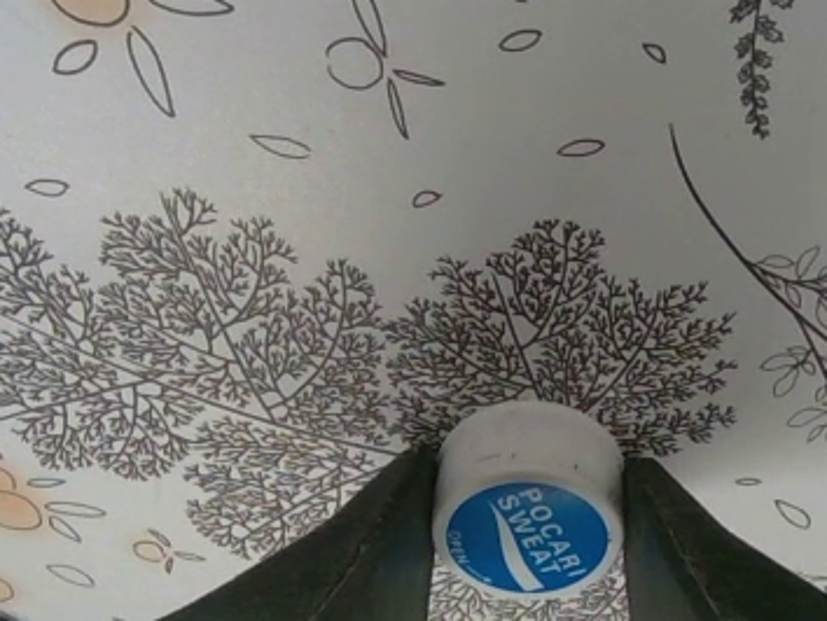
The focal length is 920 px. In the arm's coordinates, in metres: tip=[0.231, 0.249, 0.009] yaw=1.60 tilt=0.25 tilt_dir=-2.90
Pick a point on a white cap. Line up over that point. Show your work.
White cap: pixel (529, 503)
Going straight down, the gripper lands at: (526, 473)
Offset right in the picture ≈ 0.001 m
Offset up in the picture ≈ 0.006 m (measured parallel to the ground, though from here the point appears below the landing spot)
Picture right, in the arm's axes = (cos(yaw), sin(yaw)) = (cos(1.60), sin(1.60)) = (-0.029, 1.000)
Picture up, in the arm's axes = (-sin(yaw), cos(yaw)) = (-1.000, -0.029)
Move = offset right · picture right + offset up · picture up = 0.001 · (-0.029, 1.000) + 0.006 · (-1.000, -0.029) = (-0.006, 0.001) m
Target = tip + move = (0.231, 0.249) + (-0.006, 0.001) = (0.225, 0.250) m
Distance to move = √((-0.006)² + 0.001²) = 0.006 m
Lined up to begin with (within 0.02 m)? 0.006 < 0.02, so yes
